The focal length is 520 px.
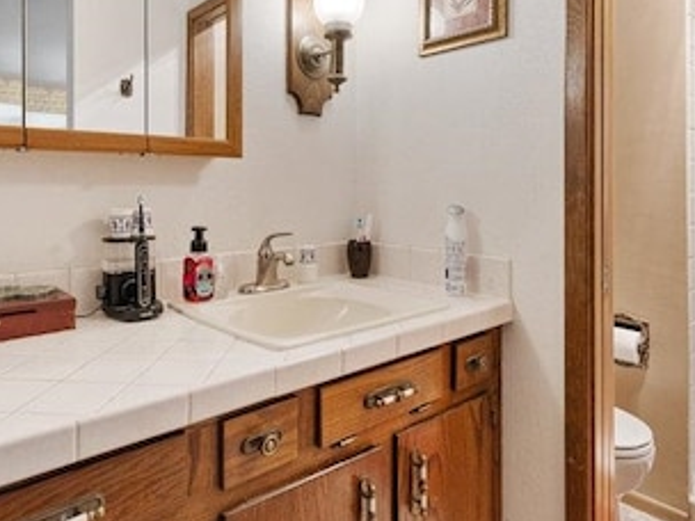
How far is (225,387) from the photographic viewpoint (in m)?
0.81

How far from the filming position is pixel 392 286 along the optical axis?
1.58 m

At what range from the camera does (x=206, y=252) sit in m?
1.35

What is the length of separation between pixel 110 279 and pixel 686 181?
1813 mm

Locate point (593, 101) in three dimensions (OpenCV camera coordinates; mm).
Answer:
(545, -369, 1187)

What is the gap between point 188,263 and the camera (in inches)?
51.2

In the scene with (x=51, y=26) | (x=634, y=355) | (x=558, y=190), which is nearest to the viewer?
(x=51, y=26)

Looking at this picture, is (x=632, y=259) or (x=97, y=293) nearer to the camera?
(x=97, y=293)

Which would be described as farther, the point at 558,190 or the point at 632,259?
the point at 632,259

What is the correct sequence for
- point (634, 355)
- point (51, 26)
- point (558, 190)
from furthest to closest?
1. point (634, 355)
2. point (558, 190)
3. point (51, 26)

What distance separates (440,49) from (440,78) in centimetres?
8

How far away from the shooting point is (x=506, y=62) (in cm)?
133

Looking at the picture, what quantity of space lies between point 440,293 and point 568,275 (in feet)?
1.12

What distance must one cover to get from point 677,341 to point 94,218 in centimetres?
188

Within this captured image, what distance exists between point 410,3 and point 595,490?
4.47ft

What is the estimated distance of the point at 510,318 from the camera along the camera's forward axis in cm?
140

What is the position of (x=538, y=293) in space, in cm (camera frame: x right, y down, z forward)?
(46, 7, 135)

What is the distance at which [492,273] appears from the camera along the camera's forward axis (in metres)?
1.42

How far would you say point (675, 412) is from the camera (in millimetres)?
1953

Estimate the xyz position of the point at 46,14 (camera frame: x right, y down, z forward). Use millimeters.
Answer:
(-673, -550, 1034)

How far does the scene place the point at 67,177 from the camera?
1126 mm

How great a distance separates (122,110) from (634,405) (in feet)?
6.55

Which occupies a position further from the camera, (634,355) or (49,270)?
(634,355)
